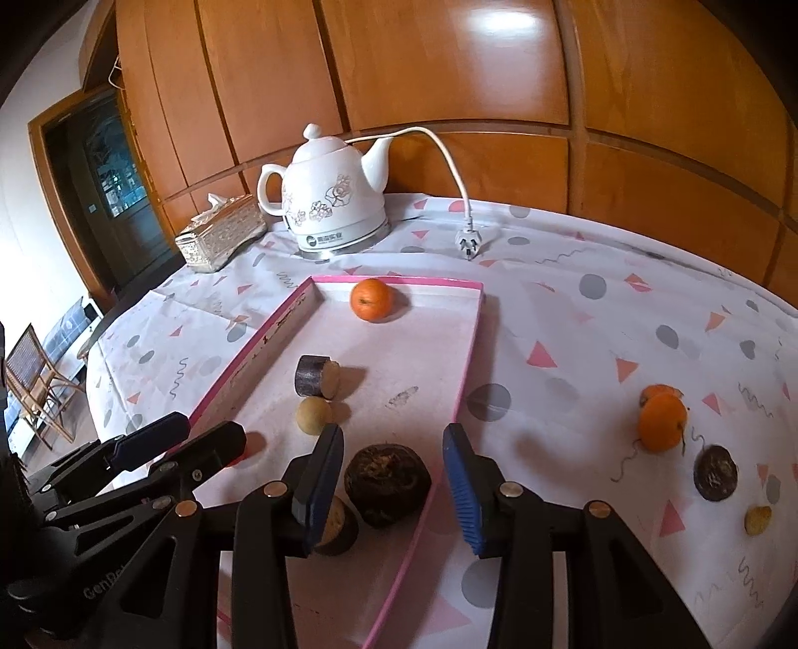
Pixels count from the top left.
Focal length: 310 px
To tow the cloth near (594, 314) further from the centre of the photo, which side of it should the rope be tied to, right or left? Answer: Right
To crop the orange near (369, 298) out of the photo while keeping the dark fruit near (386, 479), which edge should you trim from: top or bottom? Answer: Top
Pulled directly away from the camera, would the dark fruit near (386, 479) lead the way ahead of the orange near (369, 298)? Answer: No
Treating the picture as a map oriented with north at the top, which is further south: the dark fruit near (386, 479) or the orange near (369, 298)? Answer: The dark fruit
